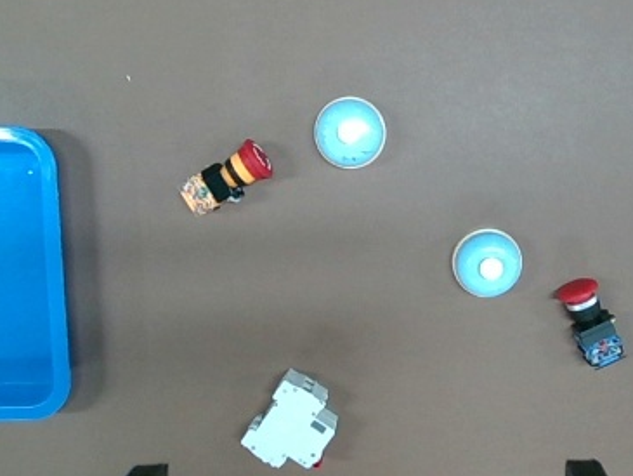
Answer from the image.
Q1. What is the distance between the camera and the surface at column 134, row 456 (inches)? Leave out the unit.
A1. 26.8

Q2. Quick one: depth of the surface at column 436, row 25 (inches)? Leave out the unit.
A2. 23.3

Q3. Compute the norm of the vector from the surface at column 188, row 94 to the surface at column 469, row 299. I need it in inches. Leave out the unit.
A3. 12.5

Q4. Depth to the surface at column 321, row 13, please. I need it in inches. Leave out the unit.
A4. 23.7

